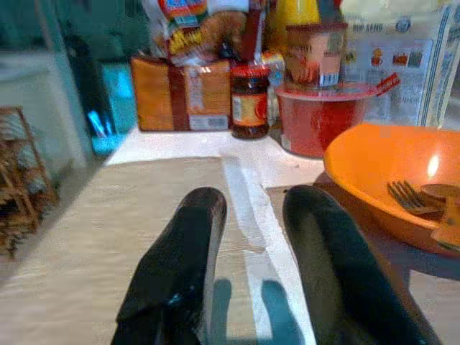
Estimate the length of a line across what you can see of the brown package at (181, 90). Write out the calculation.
Actual span ≈ 10.6 cm
Opposite edges: (181, 67), (181, 130)
Span in the image = 130 − 67 = 63 px
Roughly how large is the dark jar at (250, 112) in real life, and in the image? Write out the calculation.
Actual span ≈ 10.9 cm
Opposite edges: (250, 66), (250, 138)
Span in the image = 138 − 66 = 72 px
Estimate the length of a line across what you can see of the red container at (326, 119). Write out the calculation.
Actual span ≈ 10.4 cm
Opposite edges: (282, 121), (362, 119)
Span in the image = √((362 − 282)² + (121 − 119)²) = 80 px
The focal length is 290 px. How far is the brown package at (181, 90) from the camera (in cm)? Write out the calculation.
Distance from the camera = focal length × actual span ÷ span in the image = 290 × 10.6 ÷ 63 = 48.8 cm
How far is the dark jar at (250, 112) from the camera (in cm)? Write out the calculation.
Distance from the camera = focal length × actual span ÷ span in the image = 290 × 10.9 ÷ 72 = 43.9 cm
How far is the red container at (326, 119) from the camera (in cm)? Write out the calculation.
Distance from the camera = focal length × actual span ÷ span in the image = 290 × 10.4 ÷ 80 = 37.7 cm
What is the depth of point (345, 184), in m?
0.20
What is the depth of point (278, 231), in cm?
25.8
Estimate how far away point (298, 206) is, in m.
0.09
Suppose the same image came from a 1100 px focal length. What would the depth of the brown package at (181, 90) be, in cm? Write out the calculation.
Distance from the camera = focal length × actual span ÷ span in the image = 1100 × 10.6 ÷ 63 = 185.1 cm
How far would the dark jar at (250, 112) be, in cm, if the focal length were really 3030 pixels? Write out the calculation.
Distance from the camera = focal length × actual span ÷ span in the image = 3030 × 10.9 ÷ 72 = 458.7 cm
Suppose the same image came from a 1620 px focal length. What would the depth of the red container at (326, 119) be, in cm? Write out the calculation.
Distance from the camera = focal length × actual span ÷ span in the image = 1620 × 10.4 ÷ 80 = 210.6 cm
